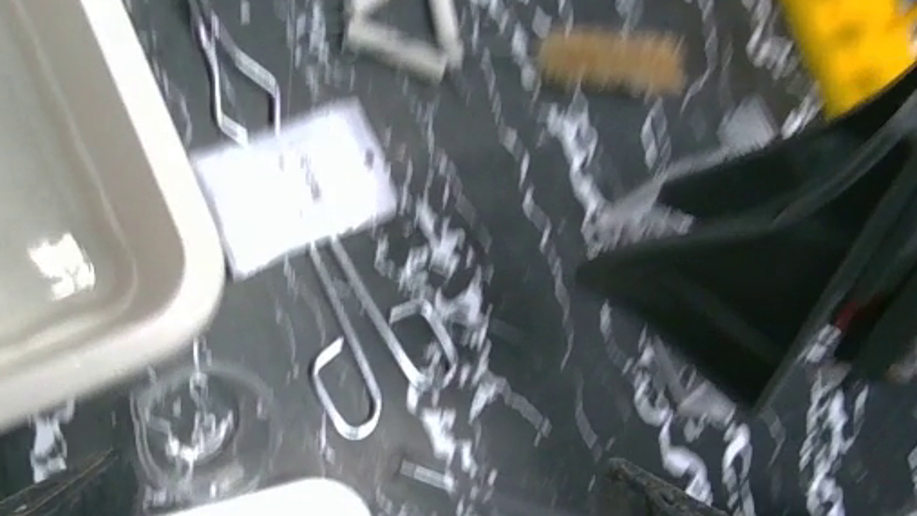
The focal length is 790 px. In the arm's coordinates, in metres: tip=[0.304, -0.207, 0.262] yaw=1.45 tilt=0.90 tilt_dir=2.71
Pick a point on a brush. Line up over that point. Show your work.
Brush: at (606, 60)
Where the gripper would land: (184, 392)
Gap right in the image ≈ 0.227 m
Gap up in the image ≈ 0.180 m
Image right, in the arm's axes = (cos(yaw), sin(yaw)) = (cos(1.45), sin(1.45)) = (0.121, 0.993)
Image up, in the arm's axes = (-sin(yaw), cos(yaw)) = (-0.993, 0.121)
Move = gap right × image right + gap up × image up = 0.227 × (0.121, 0.993) + 0.180 × (-0.993, 0.121) = (-0.151, 0.247) m
Goal = tip + move = (0.304, -0.207) + (-0.151, 0.247) = (0.153, 0.040) m
Distance to move = √((-0.151)² + 0.247²) = 0.289 m
Lined up to begin with (within 0.02 m)? 0.289 ≥ 0.02, so no
